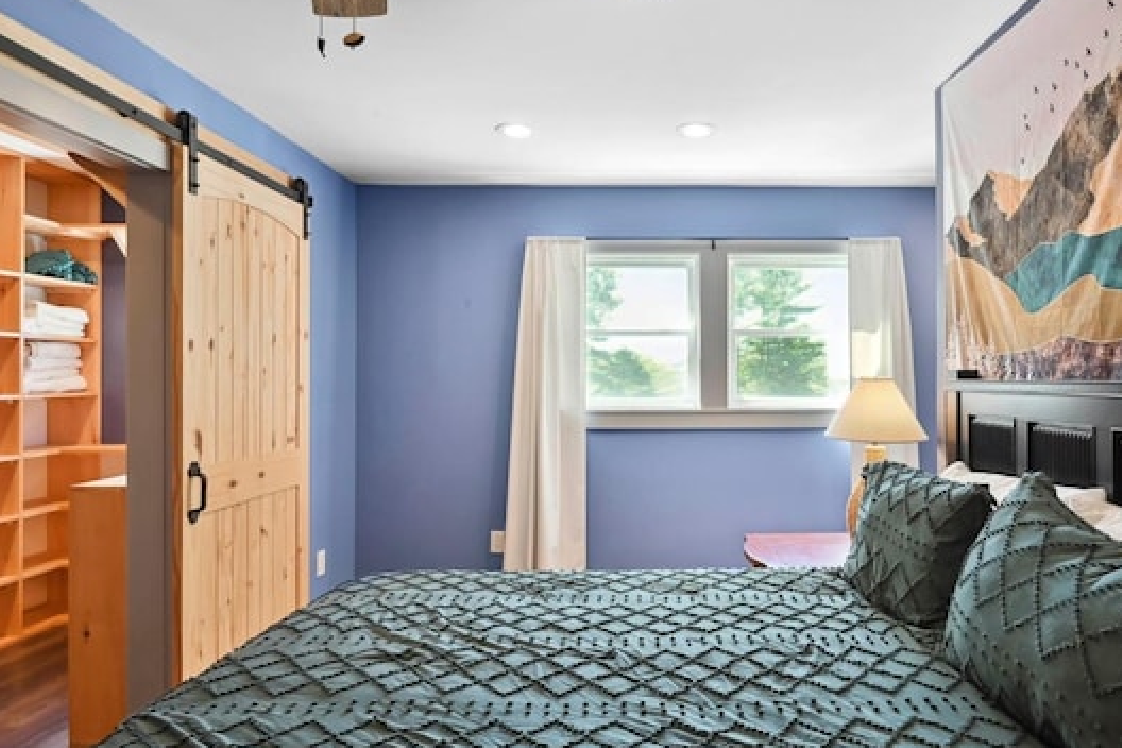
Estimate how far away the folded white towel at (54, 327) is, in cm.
395.3
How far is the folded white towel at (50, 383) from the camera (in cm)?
403.1
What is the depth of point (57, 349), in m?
4.055
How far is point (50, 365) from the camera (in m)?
4.057
